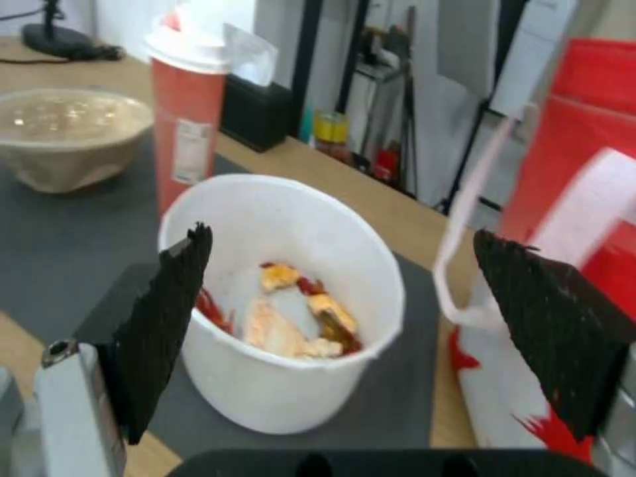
> Who is nearer to the camera, the spot at (39, 177) or the spot at (401, 32)? Return JSON.
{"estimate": "spot at (39, 177)"}
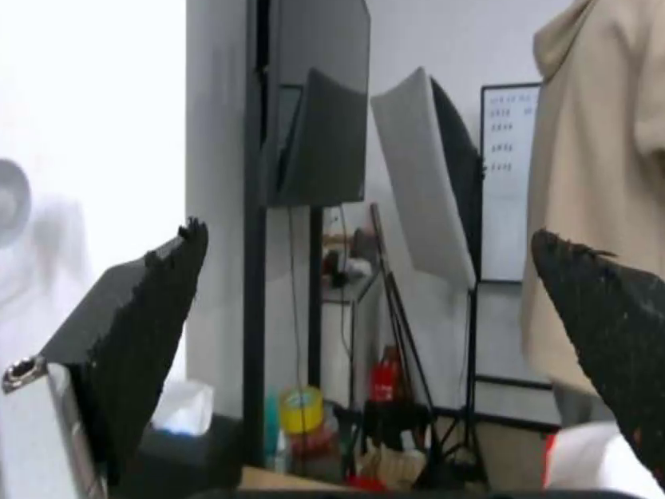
> Who is nearer to the camera, the spot at (524, 409) or the spot at (28, 265)? Return JSON.
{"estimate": "spot at (28, 265)"}
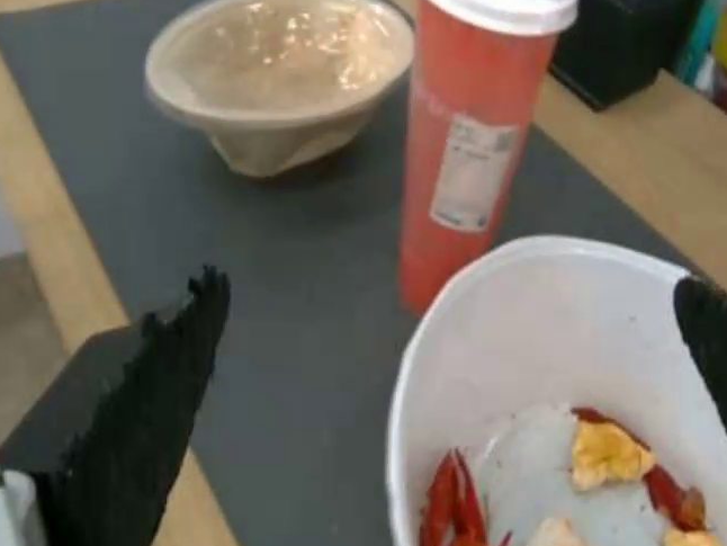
> Who is nearer to the camera, the spot at (107, 36) or the spot at (182, 345)? Return JSON.
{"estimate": "spot at (182, 345)"}
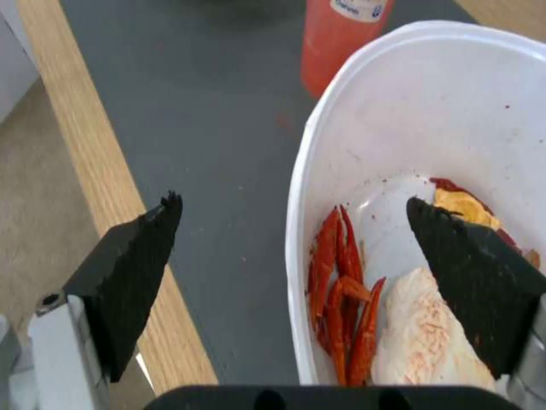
> Who is nearer to the camera, the spot at (481, 217) or the spot at (488, 349)? Return JSON.
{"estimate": "spot at (488, 349)"}
